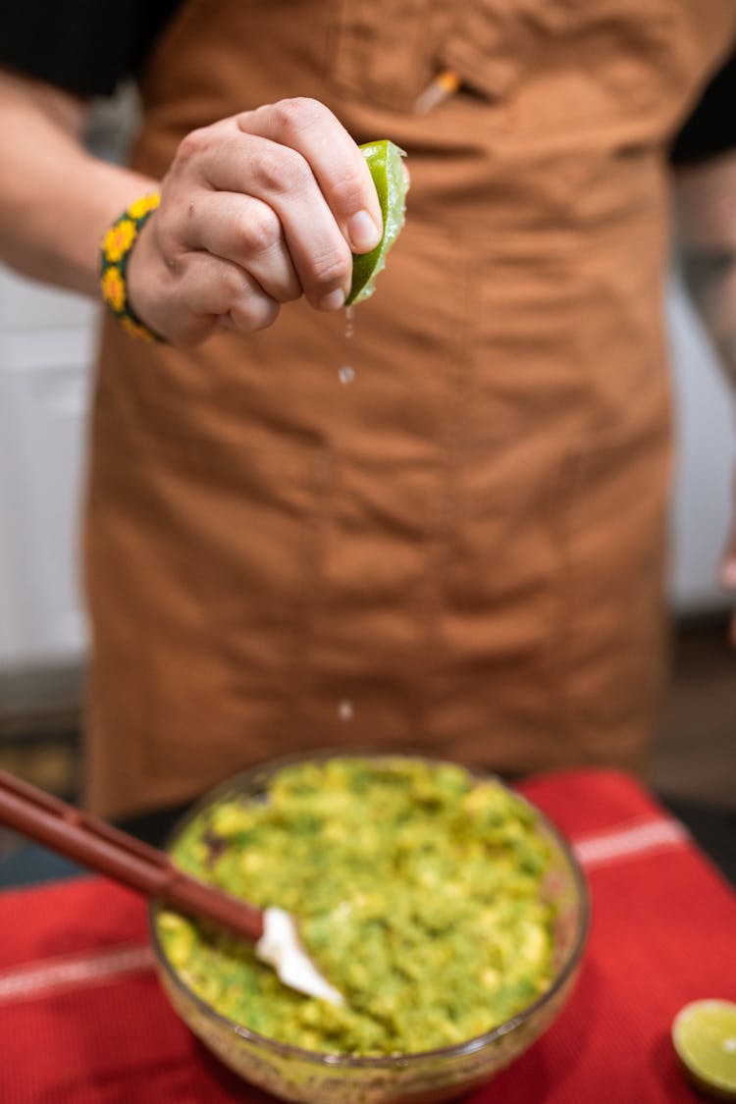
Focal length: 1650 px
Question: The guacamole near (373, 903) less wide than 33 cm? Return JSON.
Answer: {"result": true}

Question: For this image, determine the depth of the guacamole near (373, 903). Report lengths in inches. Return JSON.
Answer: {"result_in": 27.7}

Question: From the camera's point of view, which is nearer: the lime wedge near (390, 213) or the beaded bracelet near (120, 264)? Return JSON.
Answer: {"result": "lime wedge"}

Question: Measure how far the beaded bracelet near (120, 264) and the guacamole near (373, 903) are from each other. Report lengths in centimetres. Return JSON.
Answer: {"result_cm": 28.7}

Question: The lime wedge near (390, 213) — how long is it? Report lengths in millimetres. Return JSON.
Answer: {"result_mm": 55}

